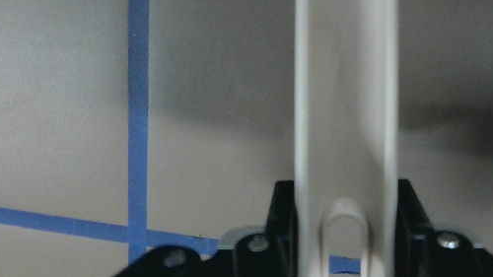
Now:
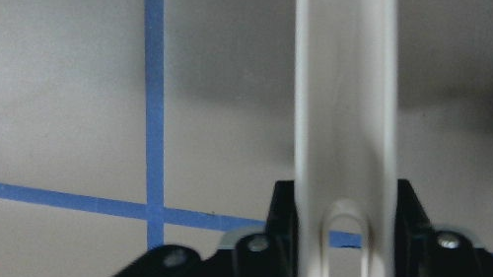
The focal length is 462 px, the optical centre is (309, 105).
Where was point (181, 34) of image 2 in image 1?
[168, 42]
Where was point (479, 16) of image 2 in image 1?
[489, 26]
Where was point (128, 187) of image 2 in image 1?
[108, 208]
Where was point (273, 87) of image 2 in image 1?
[267, 100]
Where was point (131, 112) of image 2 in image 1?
[112, 127]
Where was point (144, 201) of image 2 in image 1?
[125, 223]
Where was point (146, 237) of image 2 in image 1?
[127, 261]
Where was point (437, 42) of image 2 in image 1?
[444, 54]
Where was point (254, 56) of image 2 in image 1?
[247, 67]
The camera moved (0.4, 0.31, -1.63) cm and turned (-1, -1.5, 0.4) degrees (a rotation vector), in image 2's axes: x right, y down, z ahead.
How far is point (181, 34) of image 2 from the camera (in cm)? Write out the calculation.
Same point in image 1: (168, 42)
Lens distortion: small
Without the rotation = (168, 42) rotated by (1, 1.5, -0.4) degrees = (180, 35)
Parallax in x = 180 − 181 = -1 px, too small to triangulate
Depth by eye ≈ 22.5 cm
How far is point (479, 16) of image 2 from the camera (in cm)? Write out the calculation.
Same point in image 1: (489, 26)
Lens distortion: small
Without the rotation = (489, 26) rotated by (1, 1.5, -0.4) degrees = (503, 15)
Parallax in x = 503 − 479 = 24 px
Pixels from centre = 503 − 309 = 194 px
Depth = (focal length × move right − pixels from centre × move ahead) / parallax = (462 × 0.4 − 194 × (-1.63)) / 24 = (184.8 − (-316.22)) / 24 = 501.02 / 24 = 20.9 cm
